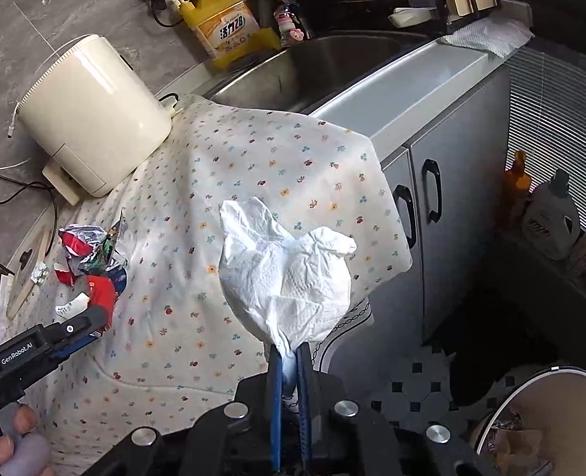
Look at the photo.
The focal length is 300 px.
> Distance, the yellow detergent bottle at (x=227, y=23) to the crumpled white paper tissue at (x=286, y=271)? Answer in a sentence.
The Euclidean distance from the yellow detergent bottle at (x=227, y=23) to the crumpled white paper tissue at (x=286, y=271) measures 0.691 m.
> Distance, the steel sink at (x=334, y=67) to the cream appliance at (x=91, y=115)? Answer in a sentence.
The Euclidean distance from the steel sink at (x=334, y=67) to the cream appliance at (x=91, y=115) measures 0.480 m.
> Distance, the red wrapper at (x=103, y=290) to point (x=451, y=264)? Answer in a sentence.
The Euclidean distance from the red wrapper at (x=103, y=290) to point (x=451, y=264) measures 0.655 m.
> Distance, point (x=262, y=269) to point (x=514, y=385)? Tell me briefly.
The Euclidean distance from point (x=262, y=269) to point (x=514, y=385) measures 1.100 m.
> Distance, point (x=206, y=153) to point (x=229, y=80)? Tell me briefly.
The Euclidean distance from point (x=206, y=153) to point (x=229, y=80) measures 0.328 m.
> Distance, point (x=333, y=414) to point (x=474, y=353)? Tell me briefly.
The Euclidean distance from point (x=333, y=414) to point (x=474, y=353) measures 1.058 m.
